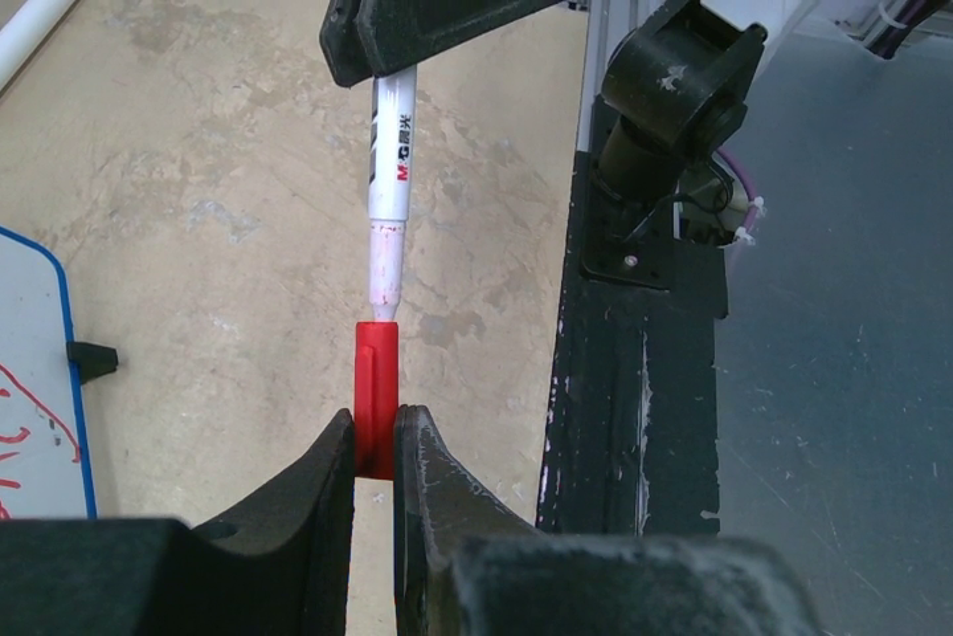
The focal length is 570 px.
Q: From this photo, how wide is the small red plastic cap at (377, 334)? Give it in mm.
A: roughly 10 mm
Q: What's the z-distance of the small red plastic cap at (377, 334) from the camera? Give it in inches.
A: Its depth is about 5.4 in.
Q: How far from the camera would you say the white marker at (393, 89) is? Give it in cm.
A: About 12.6 cm from the camera.
